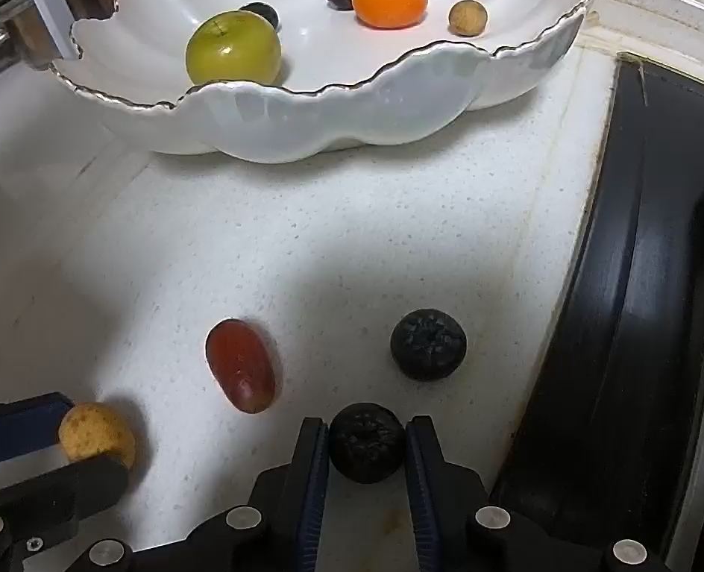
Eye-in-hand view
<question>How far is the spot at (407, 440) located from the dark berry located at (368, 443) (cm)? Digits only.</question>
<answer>1.0</answer>
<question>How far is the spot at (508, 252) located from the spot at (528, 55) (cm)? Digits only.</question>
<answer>7.1</answer>
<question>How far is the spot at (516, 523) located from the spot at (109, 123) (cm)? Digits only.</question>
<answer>18.7</answer>
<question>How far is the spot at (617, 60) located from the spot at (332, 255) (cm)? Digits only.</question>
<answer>22.1</answer>
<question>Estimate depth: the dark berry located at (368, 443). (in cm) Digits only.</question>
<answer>11.3</answer>
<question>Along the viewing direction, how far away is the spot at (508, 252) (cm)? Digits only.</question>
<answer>15.8</answer>
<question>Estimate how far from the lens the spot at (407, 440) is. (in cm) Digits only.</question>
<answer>11.4</answer>
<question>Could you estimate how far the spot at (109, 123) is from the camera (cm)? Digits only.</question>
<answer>15.7</answer>
